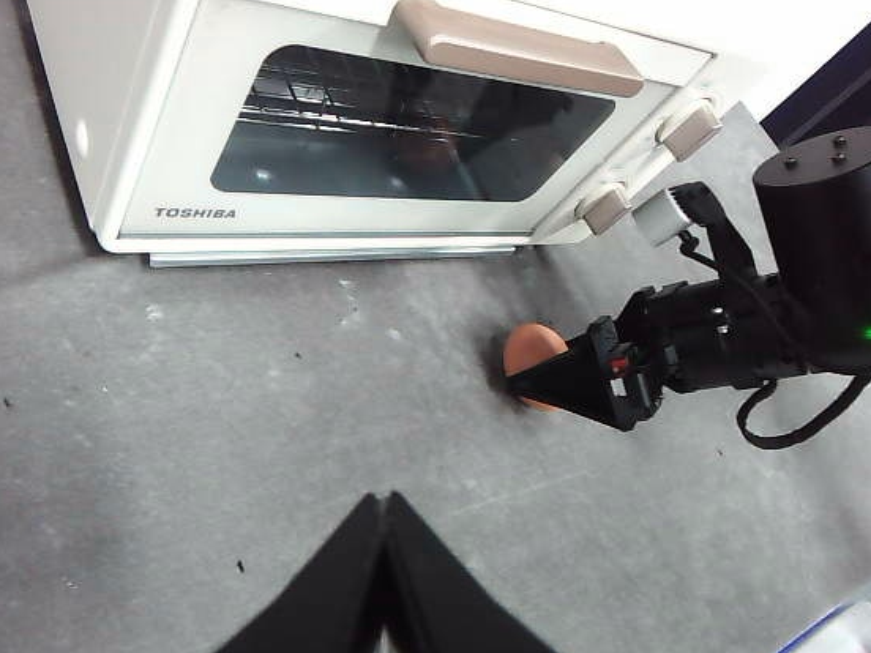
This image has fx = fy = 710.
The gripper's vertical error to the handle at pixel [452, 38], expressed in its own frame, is 8.3 cm up.
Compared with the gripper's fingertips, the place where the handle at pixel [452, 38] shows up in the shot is higher.
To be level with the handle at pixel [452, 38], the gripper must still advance 18.6 cm.
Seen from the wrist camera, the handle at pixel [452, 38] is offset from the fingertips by 2.4 cm to the right.
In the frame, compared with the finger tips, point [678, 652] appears lower.
